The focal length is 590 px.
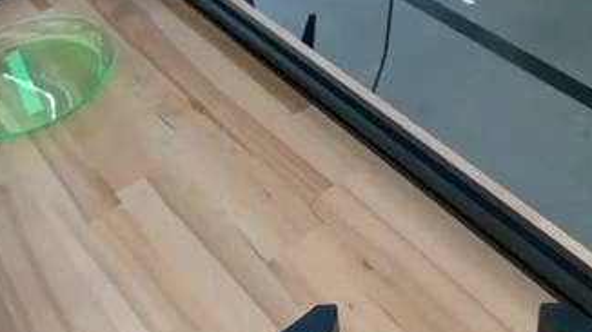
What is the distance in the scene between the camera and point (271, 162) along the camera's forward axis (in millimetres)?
435

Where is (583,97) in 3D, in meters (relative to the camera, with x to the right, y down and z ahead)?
(0.816, -0.200, 1.595)

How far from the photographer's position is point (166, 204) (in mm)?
426

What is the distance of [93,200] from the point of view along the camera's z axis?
17.34 inches

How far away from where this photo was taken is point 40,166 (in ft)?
1.557

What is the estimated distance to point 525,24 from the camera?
1861 millimetres

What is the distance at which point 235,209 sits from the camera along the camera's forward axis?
41.0 centimetres

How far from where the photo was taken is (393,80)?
1780 mm

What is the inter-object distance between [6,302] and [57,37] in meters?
0.287

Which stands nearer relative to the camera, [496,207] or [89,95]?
[496,207]

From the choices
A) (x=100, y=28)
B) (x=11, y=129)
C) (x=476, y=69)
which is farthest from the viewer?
(x=476, y=69)

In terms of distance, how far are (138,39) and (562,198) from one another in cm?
114.1

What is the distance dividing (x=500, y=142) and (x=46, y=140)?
1.275 meters

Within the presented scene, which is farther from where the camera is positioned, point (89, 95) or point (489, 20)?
point (489, 20)

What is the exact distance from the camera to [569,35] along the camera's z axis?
1.789 metres

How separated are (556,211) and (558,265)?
113.7cm

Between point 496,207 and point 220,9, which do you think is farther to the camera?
point 220,9

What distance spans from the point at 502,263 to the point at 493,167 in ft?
3.943

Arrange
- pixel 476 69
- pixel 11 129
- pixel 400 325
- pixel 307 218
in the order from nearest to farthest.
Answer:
1. pixel 400 325
2. pixel 307 218
3. pixel 11 129
4. pixel 476 69

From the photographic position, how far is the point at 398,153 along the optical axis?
406 millimetres

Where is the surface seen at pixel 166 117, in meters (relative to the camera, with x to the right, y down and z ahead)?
(-0.099, -0.037, 0.490)

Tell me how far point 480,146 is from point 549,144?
18.3cm

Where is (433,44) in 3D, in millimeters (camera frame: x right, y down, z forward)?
(438, -384, 1866)
